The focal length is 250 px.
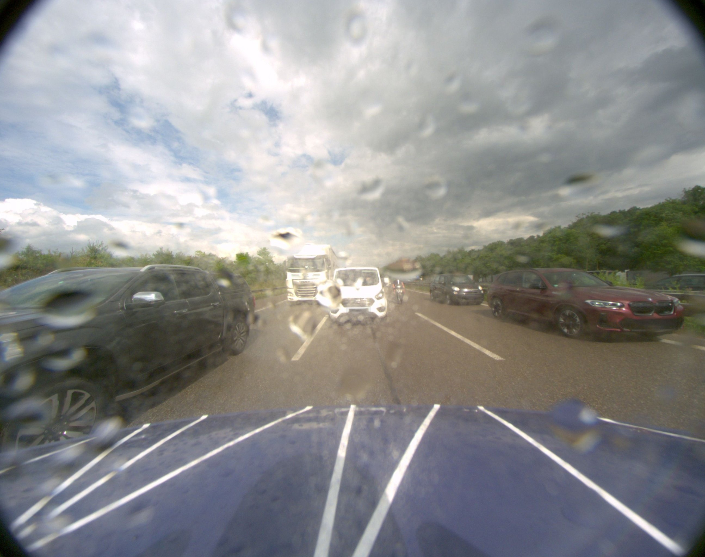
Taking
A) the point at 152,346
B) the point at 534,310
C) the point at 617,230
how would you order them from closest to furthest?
the point at 152,346 < the point at 534,310 < the point at 617,230

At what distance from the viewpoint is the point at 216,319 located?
465 centimetres

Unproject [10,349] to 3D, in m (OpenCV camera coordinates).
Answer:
(-2.61, 0.52, 1.88)

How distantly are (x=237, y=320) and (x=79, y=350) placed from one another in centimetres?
328

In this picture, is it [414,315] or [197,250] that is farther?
[197,250]

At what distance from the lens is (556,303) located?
5981 millimetres

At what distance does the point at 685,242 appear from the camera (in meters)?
29.7

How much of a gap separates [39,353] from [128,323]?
2.54 ft

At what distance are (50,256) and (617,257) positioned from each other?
95283 millimetres

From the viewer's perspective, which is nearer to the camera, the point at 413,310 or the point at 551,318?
the point at 551,318

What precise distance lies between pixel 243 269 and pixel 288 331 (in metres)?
34.2

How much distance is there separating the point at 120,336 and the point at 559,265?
5488 cm

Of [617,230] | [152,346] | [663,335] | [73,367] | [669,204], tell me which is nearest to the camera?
[73,367]

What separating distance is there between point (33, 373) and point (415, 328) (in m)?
7.45

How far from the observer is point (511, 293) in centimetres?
767

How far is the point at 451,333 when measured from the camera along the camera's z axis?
7.14 meters

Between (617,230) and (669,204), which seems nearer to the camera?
(669,204)

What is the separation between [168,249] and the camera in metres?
26.0

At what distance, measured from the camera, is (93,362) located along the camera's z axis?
7.78 feet

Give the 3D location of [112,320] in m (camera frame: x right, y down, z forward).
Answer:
(-2.61, 0.42, 2.67)

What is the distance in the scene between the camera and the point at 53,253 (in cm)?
1536

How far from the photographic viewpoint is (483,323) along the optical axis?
847cm

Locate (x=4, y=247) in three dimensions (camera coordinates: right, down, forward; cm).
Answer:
(-1752, -167, 1242)
